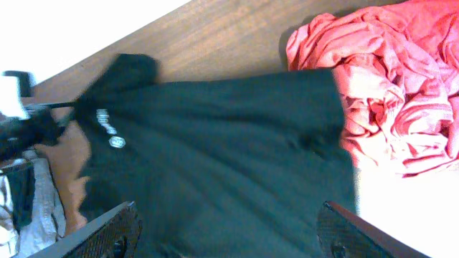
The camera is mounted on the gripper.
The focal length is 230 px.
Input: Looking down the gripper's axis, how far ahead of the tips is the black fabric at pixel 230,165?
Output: 27.6 centimeters
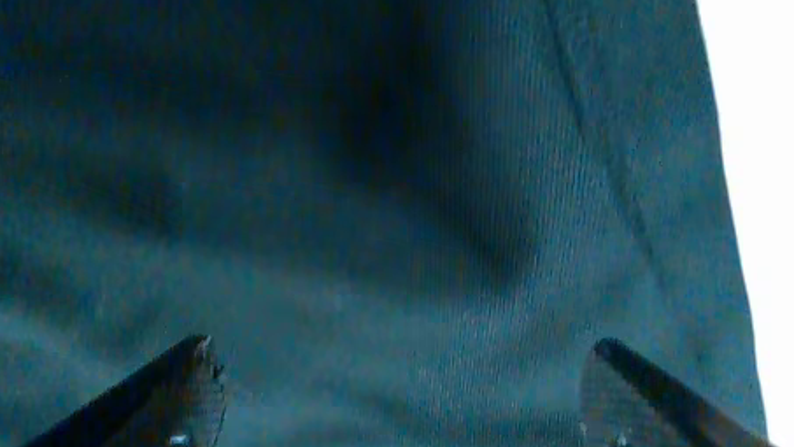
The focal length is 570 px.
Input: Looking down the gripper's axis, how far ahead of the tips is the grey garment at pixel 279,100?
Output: 2.9 centimeters
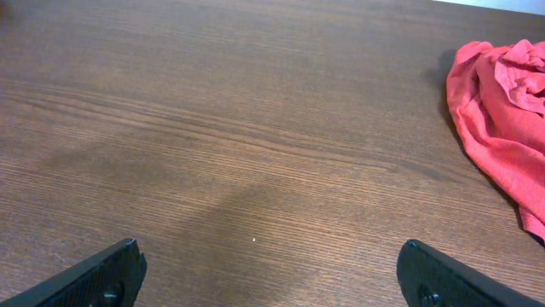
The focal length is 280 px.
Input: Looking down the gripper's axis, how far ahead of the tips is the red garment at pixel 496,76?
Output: 20.6 centimeters
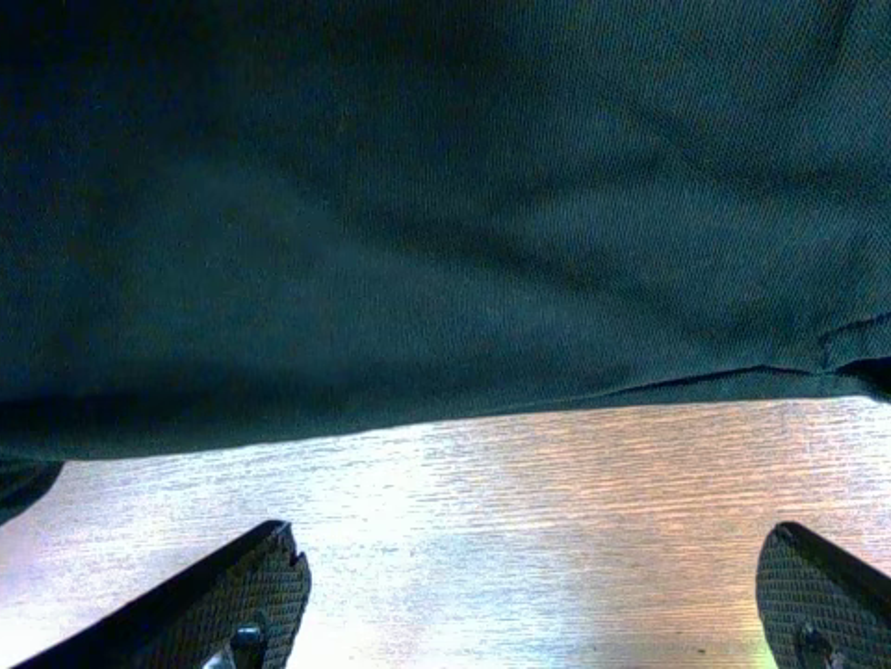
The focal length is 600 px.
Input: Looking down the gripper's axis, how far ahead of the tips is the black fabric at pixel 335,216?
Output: 9.8 centimeters
